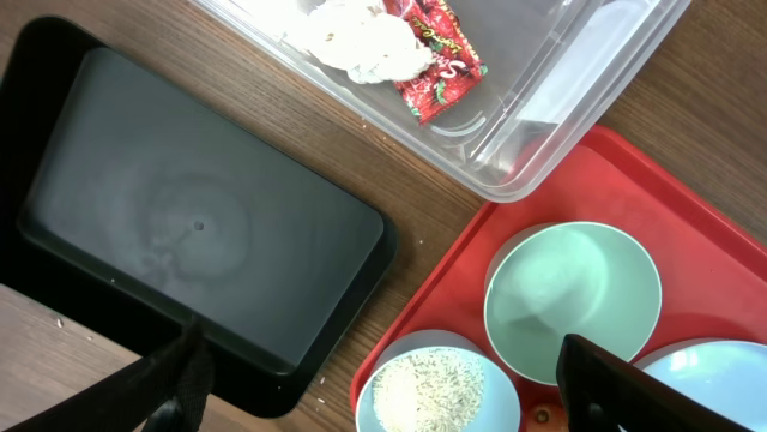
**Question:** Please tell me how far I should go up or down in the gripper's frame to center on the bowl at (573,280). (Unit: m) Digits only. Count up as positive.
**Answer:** -0.107

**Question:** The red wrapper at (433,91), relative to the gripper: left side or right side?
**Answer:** right

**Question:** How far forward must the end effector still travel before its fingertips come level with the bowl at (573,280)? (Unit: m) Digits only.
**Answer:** 0.183

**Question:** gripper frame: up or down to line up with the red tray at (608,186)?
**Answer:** down

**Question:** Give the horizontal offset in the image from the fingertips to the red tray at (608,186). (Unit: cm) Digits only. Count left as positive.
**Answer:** -16.9

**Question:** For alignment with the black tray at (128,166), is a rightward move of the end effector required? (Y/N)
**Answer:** N.

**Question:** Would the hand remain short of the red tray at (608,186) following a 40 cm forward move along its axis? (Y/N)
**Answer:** N.

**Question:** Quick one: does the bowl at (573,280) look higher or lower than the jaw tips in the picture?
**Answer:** Higher.

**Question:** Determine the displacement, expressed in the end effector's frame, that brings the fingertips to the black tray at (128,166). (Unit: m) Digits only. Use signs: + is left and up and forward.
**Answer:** (0.192, -0.021, 0.207)

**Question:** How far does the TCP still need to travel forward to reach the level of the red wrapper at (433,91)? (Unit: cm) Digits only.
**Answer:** 20.1

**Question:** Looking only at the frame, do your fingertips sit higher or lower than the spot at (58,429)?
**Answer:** Higher.

